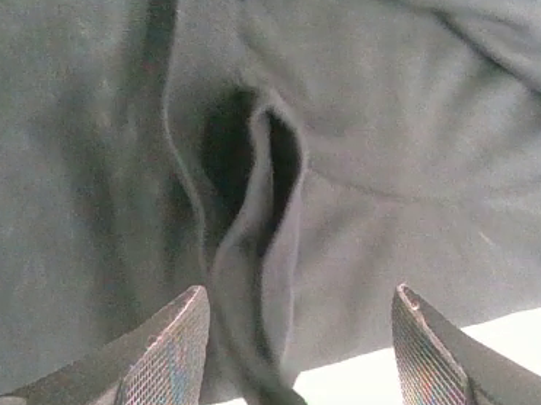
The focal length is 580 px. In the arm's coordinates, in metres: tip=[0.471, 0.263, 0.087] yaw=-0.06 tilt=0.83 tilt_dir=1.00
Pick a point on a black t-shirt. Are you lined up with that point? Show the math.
Black t-shirt: at (10, 133)
Where the gripper would land if lowered straight down: (227, 259)
Gap right in the image ≈ -0.063 m
Gap up in the image ≈ 0.041 m
Image right, in the arm's axes = (cos(yaw), sin(yaw)) = (cos(-0.06), sin(-0.06)) = (0.998, -0.060)
Image up, in the arm's axes = (-sin(yaw), cos(yaw)) = (0.060, 0.998)
Move = gap right × image right + gap up × image up = -0.063 × (0.998, -0.060) + 0.041 × (0.060, 0.998) = (-0.060, 0.045) m
Goal = tip + move = (0.471, 0.263) + (-0.060, 0.045) = (0.411, 0.308) m
Distance to move = √((-0.060)² + 0.045²) = 0.075 m
Lined up (within 0.02 m)? 0.075 ≥ 0.02, so no
